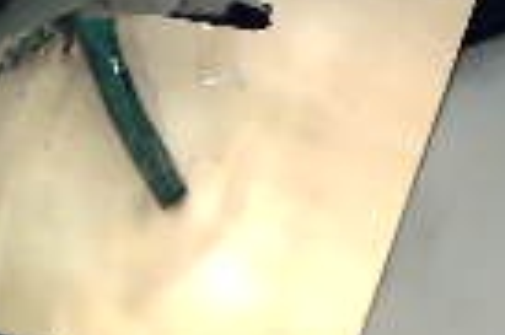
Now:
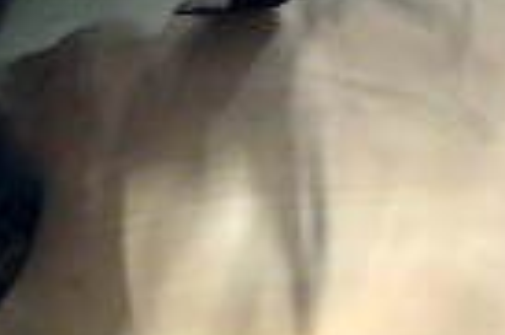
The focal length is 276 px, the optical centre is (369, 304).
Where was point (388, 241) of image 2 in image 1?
[263, 236]
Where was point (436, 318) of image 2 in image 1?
[275, 267]
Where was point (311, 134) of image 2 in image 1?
[251, 203]
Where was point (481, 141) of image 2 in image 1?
[302, 216]
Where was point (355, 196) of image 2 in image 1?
[257, 221]
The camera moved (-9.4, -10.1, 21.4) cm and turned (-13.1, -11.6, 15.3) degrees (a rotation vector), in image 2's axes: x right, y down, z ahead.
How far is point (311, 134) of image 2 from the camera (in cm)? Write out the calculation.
Same point in image 1: (251, 203)
Lens distortion: too large to triangulate
Depth by eye ≈ 6.5 cm
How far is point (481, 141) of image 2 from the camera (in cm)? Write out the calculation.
Same point in image 1: (302, 216)
Lens distortion: too large to triangulate
Depth by eye ≈ 8.7 cm
